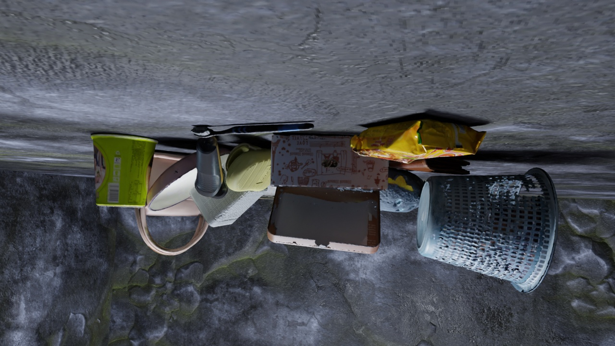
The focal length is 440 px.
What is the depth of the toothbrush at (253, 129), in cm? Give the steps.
Edge pixels: (191, 132), (313, 127)
Real size parallel to the image plane ≈ 16.1 cm
Size in pixels = √((313 − 191)² + (132 − 127)²) = 122 px
Distance from the camera = focal length × real size ÷ size in pixels = 440 × 16.1 ÷ 122 = 58.1 cm
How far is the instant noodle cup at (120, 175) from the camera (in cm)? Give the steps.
Edge pixels: (124, 134), (124, 207)
Real size parallel to the image plane ≈ 12.8 cm
Size in pixels = 207 − 134 = 73 px
Distance from the camera = focal length × real size ÷ size in pixels = 440 × 12.8 ÷ 73 = 77.2 cm
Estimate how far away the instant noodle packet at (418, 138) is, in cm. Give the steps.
Edge pixels: (352, 149), (486, 132)
Real size parallel to the image plane ≈ 16.2 cm
Size in pixels = √((486 − 352)² + (149 − 132)²) = 135 px
Distance from the camera = focal length × real size ÷ size in pixels = 440 × 16.2 ÷ 135 = 52.8 cm
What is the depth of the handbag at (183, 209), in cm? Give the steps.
Edge pixels: (171, 154), (171, 255)
Real size parallel to the image plane ≈ 23.4 cm
Size in pixels = 255 − 154 = 101 px
Distance from the camera = focal length × real size ÷ size in pixels = 440 × 23.4 ÷ 101 = 101.9 cm
